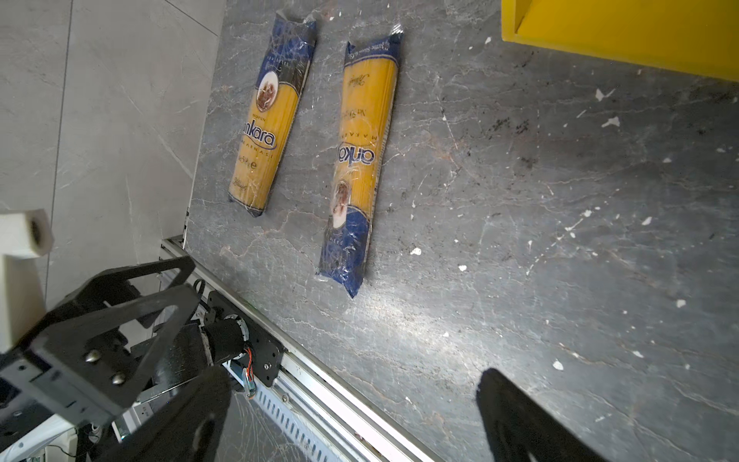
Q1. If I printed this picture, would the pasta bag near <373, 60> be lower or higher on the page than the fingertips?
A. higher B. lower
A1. A

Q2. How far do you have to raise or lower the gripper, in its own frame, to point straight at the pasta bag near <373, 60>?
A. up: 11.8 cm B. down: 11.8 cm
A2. A

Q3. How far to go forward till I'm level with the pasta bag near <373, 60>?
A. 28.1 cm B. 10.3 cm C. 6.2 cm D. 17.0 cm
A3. A

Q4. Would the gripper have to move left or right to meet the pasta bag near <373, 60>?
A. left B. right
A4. B

